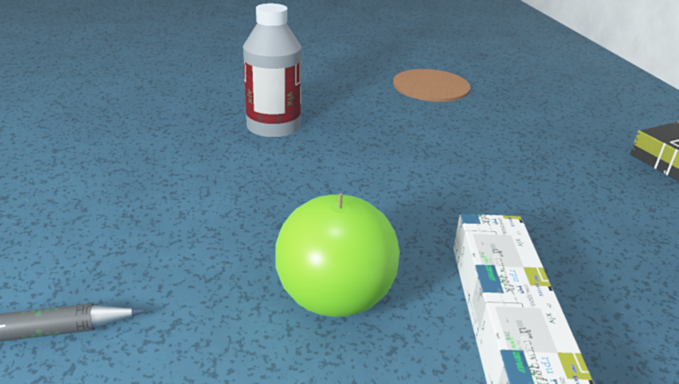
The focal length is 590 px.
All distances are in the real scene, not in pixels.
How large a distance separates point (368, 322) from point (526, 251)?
4.79 inches

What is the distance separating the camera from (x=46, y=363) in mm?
355

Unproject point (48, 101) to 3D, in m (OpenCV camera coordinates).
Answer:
(-0.330, -0.103, 0.665)

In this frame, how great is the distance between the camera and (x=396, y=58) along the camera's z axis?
0.837 metres

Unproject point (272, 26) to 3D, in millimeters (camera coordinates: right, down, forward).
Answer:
(-65, -160, 569)

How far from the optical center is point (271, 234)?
1.553ft

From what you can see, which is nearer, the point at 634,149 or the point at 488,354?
the point at 488,354

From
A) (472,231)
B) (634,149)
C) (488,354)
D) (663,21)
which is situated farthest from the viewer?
(663,21)

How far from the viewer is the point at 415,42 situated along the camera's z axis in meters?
0.898

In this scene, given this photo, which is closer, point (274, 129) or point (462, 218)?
point (462, 218)

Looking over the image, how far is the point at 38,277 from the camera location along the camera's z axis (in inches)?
16.50

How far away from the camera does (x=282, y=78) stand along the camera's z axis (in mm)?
584

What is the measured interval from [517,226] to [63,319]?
31.7 cm

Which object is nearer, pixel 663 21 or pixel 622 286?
pixel 622 286

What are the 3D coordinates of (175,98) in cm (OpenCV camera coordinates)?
(-19.1, -10.9, 68.6)

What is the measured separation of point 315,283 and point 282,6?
32.6 cm

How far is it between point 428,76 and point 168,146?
1.173ft

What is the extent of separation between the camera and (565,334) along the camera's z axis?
34.6 cm

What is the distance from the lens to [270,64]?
22.57 inches

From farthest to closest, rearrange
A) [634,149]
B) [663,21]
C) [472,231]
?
[663,21] → [634,149] → [472,231]

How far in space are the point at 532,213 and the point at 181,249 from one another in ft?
0.984

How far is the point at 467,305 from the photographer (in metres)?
0.414

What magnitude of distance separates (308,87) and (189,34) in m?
0.262
